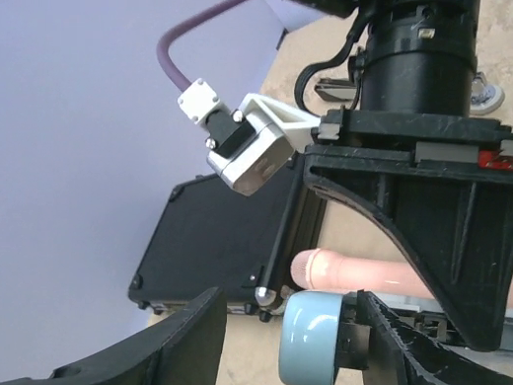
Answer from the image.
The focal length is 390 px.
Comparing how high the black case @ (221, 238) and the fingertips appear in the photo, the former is higher.
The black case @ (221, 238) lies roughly 351 millimeters from the fingertips.
